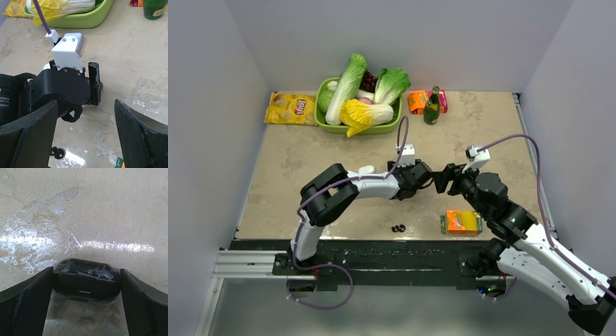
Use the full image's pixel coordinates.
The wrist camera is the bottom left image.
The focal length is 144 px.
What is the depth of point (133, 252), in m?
0.157
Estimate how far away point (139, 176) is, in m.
0.163
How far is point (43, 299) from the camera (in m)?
0.113
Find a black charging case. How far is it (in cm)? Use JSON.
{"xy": [86, 284], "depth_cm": 12.6}
